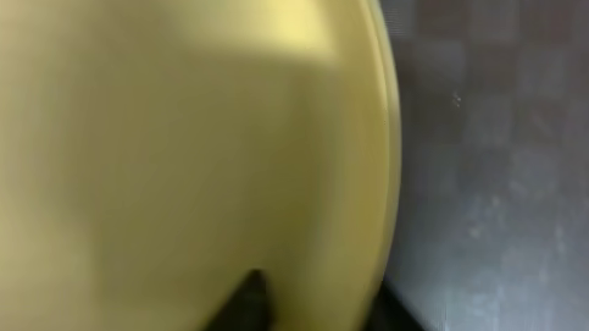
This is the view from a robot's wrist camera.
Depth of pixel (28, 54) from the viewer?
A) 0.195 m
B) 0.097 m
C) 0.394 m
B
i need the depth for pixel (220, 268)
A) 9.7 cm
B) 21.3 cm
A
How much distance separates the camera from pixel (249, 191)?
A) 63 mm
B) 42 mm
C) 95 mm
C
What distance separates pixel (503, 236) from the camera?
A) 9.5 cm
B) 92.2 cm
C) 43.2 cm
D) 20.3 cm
A
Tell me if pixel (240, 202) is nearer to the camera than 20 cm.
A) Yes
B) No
A
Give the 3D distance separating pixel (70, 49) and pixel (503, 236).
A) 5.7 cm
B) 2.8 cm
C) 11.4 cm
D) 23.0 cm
C
